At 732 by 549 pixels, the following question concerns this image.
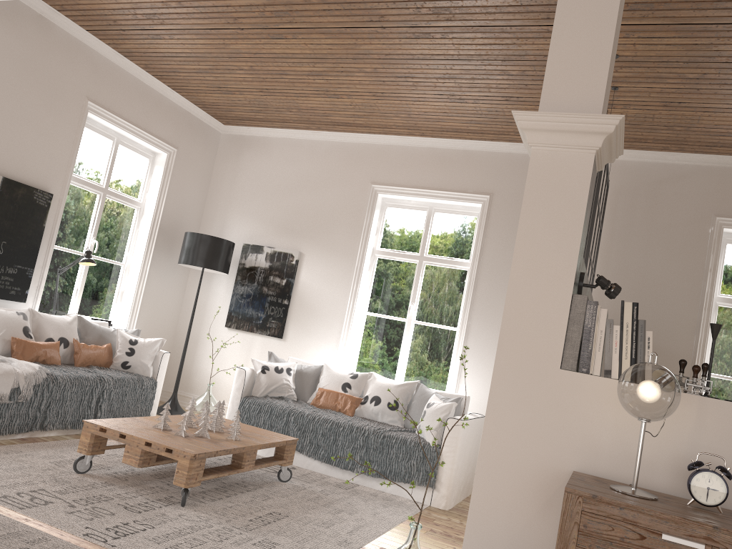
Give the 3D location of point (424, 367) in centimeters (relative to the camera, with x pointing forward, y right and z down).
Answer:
(605, 56, 88)

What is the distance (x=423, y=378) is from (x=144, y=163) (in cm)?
352

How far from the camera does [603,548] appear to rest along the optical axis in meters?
1.72

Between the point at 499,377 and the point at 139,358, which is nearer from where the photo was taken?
the point at 499,377

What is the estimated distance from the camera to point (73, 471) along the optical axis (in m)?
3.59

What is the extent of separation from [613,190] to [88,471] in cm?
458

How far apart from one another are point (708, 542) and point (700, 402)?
55cm

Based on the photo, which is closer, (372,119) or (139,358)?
(139,358)

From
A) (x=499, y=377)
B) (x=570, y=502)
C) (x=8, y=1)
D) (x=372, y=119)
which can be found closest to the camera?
(x=570, y=502)

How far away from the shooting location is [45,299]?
218 inches

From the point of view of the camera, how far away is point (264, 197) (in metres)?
6.79

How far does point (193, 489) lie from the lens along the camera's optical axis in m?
3.71

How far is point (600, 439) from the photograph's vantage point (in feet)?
7.05

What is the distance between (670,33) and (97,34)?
4336 mm

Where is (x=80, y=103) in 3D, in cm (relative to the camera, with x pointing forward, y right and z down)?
(534, -241, -144)

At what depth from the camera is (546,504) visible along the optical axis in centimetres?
218

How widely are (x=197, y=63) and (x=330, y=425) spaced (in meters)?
3.24

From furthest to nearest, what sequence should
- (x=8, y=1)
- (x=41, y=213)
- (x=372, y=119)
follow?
(x=372, y=119) → (x=41, y=213) → (x=8, y=1)

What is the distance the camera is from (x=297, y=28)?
4447 millimetres

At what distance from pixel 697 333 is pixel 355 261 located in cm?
306

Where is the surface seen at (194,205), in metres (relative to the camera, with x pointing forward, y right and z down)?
(6.88, -1.87, -0.75)

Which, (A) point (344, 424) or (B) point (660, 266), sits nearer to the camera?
(A) point (344, 424)

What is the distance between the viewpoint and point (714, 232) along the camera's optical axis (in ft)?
16.9
